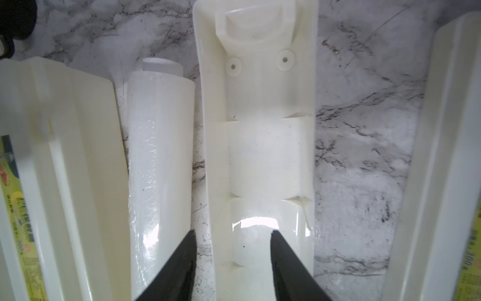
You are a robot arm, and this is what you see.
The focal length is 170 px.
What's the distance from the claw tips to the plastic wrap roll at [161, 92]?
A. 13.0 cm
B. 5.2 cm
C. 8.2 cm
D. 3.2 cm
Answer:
A
